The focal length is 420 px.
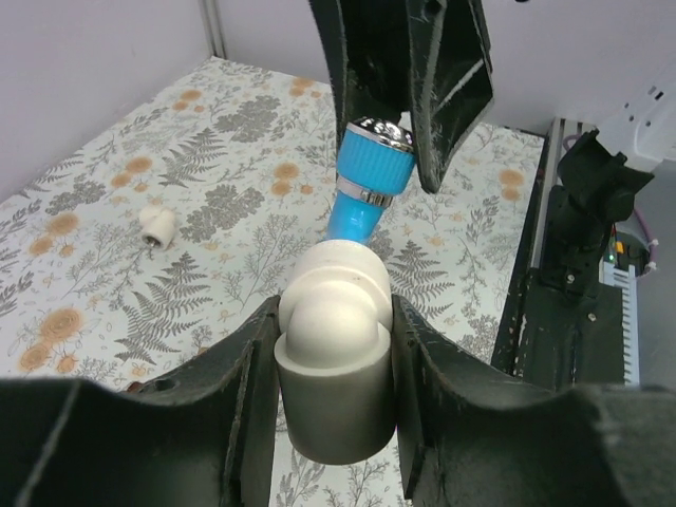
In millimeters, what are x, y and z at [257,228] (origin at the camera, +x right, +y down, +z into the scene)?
(-121, -36, 576)

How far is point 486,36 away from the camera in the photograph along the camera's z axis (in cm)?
21.5

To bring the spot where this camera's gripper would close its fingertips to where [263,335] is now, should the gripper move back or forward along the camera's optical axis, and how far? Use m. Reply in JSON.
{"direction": "back", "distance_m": 0.039}

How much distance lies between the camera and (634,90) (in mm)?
692

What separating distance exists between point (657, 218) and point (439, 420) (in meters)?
0.683

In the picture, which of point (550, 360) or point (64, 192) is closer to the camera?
point (550, 360)

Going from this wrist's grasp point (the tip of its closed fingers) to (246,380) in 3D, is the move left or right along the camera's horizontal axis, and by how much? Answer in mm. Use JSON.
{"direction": "left", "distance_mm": 20}

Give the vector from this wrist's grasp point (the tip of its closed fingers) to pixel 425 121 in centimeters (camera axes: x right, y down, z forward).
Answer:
(3.9, -8.1, 4.1)

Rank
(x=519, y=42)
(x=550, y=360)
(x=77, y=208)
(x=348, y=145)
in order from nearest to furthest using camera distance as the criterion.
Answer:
(x=348, y=145), (x=550, y=360), (x=77, y=208), (x=519, y=42)

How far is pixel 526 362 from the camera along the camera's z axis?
1.486 feet

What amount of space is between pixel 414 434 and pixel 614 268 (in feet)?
1.792

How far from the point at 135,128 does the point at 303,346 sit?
0.752m

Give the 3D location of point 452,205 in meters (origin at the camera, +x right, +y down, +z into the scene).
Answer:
(0.160, -0.073, 0.611)

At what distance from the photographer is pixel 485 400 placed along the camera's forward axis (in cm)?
6.6

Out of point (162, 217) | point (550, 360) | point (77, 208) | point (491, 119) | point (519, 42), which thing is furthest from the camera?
point (491, 119)

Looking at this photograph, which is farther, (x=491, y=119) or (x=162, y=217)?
(x=491, y=119)

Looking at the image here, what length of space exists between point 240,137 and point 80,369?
43.4 cm

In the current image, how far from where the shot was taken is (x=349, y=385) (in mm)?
107

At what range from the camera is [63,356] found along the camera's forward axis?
0.452 metres

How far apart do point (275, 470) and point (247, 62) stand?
0.849 meters

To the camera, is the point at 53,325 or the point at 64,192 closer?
the point at 53,325

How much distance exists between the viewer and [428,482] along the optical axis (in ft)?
0.306

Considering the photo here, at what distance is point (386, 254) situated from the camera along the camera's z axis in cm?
55.1

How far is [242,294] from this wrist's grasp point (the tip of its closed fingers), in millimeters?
380

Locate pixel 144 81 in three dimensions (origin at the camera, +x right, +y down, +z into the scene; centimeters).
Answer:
(-38.0, -32.8, 77.8)

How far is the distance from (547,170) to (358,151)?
58.1cm

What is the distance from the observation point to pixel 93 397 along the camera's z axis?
40 millimetres
